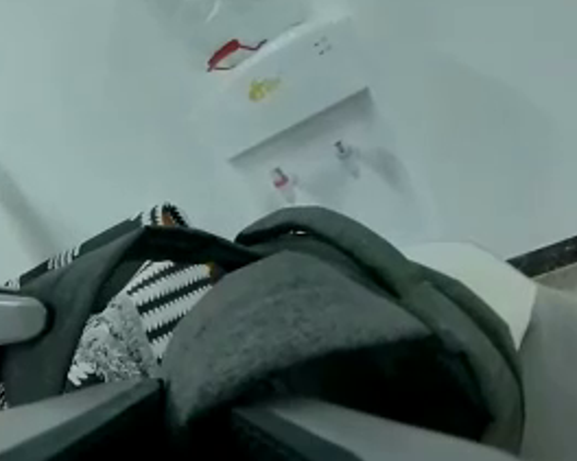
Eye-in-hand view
The point at (252, 114) appears at a camera distance of 496 millimetres.
Of the point at (20, 230) and the point at (433, 7), the one farther from the camera is the point at (20, 230).
The point at (79, 103) is more remote from the camera than the point at (90, 359) by 297 millimetres.
